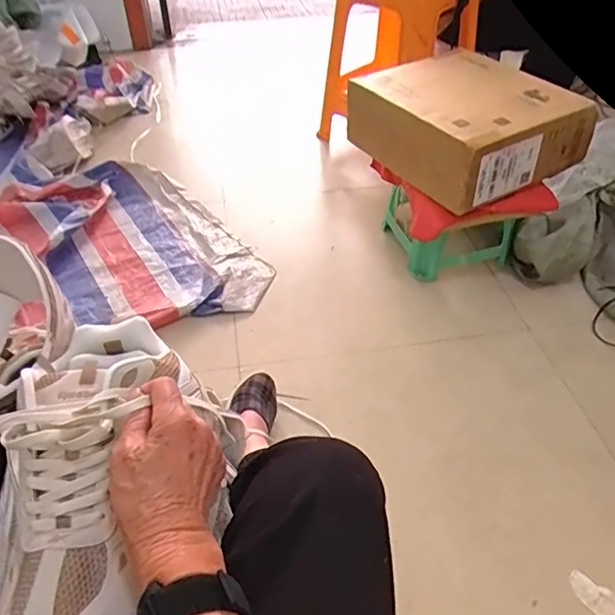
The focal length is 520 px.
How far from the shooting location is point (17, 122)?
7.020ft

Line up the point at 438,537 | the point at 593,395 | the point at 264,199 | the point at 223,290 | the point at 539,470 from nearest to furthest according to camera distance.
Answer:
the point at 438,537
the point at 539,470
the point at 593,395
the point at 223,290
the point at 264,199

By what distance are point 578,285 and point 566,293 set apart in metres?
0.04

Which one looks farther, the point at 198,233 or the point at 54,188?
the point at 54,188

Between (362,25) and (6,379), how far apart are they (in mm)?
1424

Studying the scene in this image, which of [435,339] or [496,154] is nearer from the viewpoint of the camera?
[496,154]

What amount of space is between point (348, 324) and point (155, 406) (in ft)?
2.45

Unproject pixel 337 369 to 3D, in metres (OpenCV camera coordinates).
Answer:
(0.058, 0.118, 1.005)

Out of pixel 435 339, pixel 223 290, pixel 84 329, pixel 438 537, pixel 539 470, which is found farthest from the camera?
pixel 223 290

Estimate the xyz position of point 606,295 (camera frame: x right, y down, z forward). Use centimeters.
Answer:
(66.1, -2.6, 115.8)

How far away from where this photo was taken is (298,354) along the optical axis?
1.04 metres

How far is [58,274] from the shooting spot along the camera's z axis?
4.473ft

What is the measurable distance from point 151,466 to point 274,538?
10.5 cm

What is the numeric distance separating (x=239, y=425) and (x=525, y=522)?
0.47 metres

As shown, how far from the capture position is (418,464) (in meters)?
0.85

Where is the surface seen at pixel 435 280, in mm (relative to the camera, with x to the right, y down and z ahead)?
(296, -62, 1210)

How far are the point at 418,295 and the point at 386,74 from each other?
18.86 inches

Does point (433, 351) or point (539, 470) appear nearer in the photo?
point (539, 470)

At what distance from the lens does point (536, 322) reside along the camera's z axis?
1.10 m

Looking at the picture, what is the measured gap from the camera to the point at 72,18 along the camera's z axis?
5.870 feet

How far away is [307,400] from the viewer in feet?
3.17

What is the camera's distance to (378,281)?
119.8 cm

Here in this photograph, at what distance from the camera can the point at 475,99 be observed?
3.353 ft
